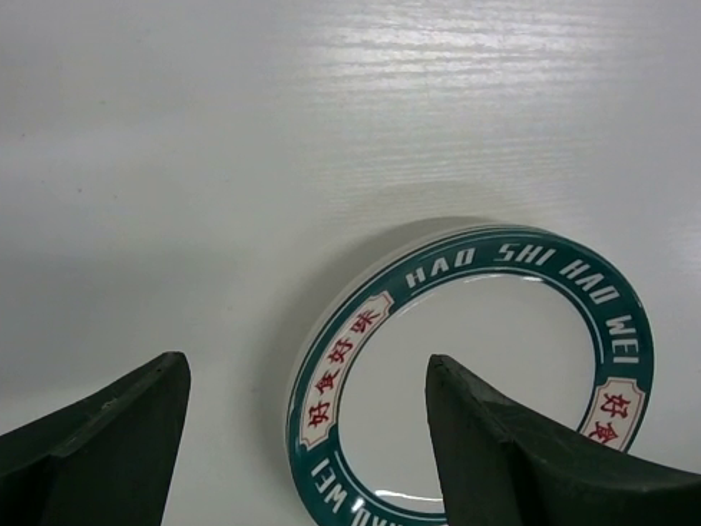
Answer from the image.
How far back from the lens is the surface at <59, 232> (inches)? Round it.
9 in.

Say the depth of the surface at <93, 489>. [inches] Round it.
3 in.

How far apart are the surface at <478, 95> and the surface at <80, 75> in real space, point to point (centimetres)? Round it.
17 cm.

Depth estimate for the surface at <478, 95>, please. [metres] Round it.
0.26 m.

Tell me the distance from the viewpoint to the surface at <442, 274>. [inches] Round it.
10 in.

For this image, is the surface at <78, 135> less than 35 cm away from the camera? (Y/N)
Y.

